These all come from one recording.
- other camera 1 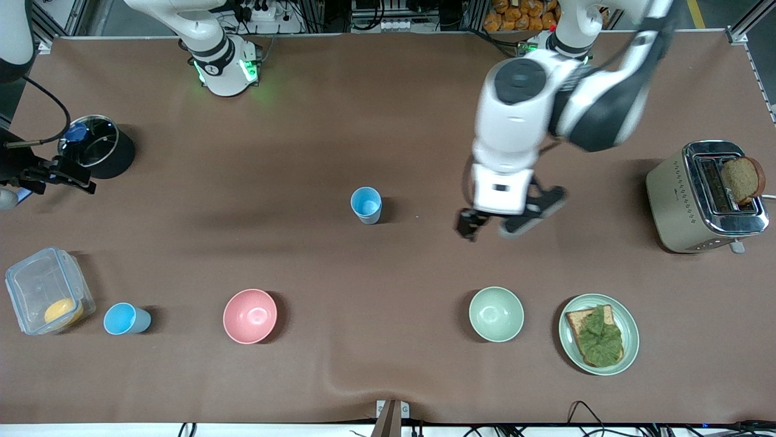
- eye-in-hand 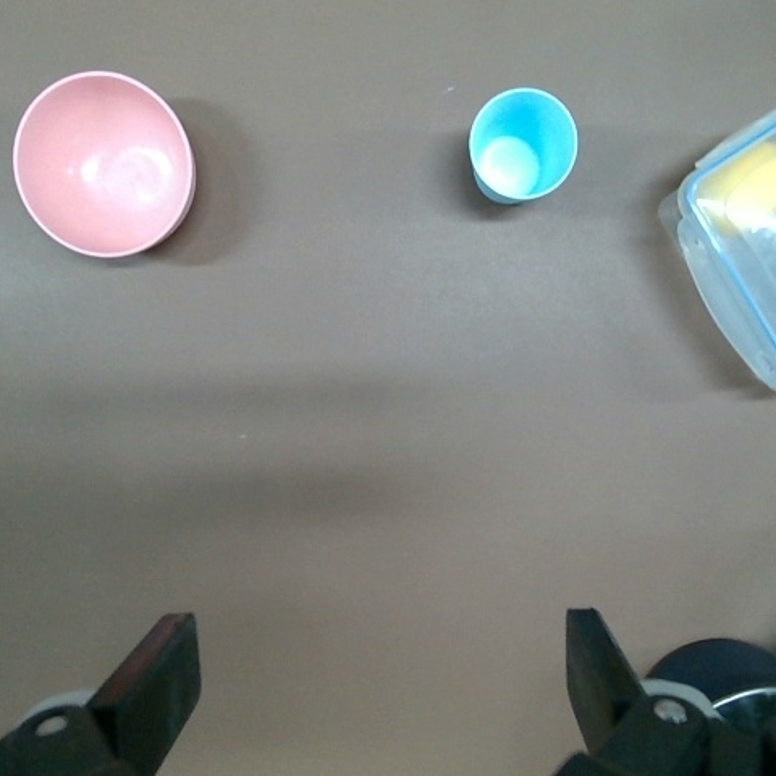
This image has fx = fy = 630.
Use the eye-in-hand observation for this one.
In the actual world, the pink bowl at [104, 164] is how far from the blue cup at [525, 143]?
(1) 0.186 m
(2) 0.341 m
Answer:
2
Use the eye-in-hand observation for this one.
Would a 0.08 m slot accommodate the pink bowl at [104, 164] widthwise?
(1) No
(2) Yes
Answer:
1
